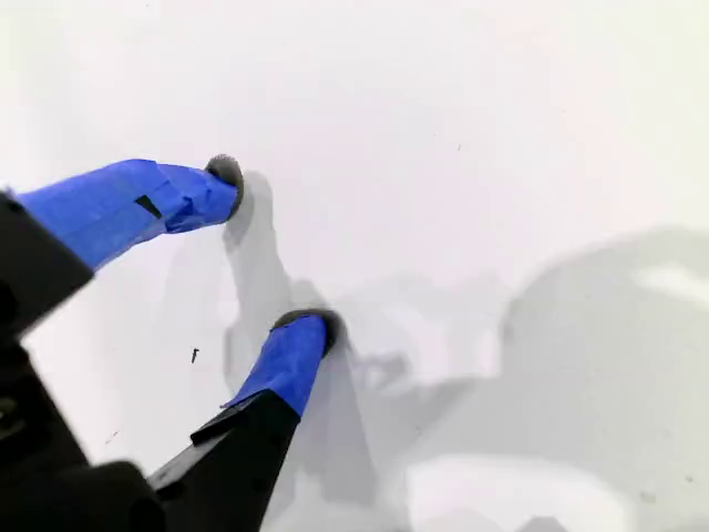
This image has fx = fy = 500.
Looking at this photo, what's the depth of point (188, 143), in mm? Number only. 177
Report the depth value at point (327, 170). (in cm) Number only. 15.0
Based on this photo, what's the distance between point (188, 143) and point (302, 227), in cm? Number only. 5.6
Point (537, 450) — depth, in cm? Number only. 13.4
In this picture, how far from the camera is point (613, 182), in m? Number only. 0.115
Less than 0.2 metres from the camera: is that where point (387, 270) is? Yes
